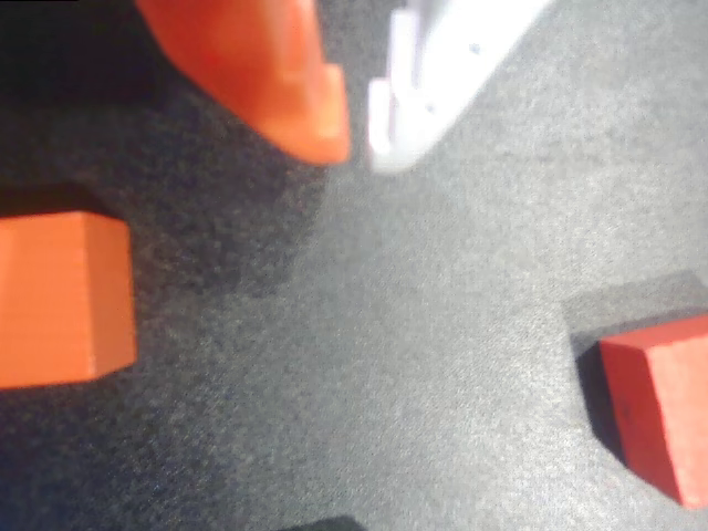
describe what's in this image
A gripper with one orange and one white finger hovers over a dark grey textured surface, with an orange block at the left edge and a red block at the lower right.
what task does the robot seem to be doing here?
It looks like the gripper is open or nearly closed above the surface, probably in the middle of a block pick-and-place task.
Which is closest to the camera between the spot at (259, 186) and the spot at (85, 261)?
spot at (85, 261)
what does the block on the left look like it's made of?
Painted wood, by the look of it
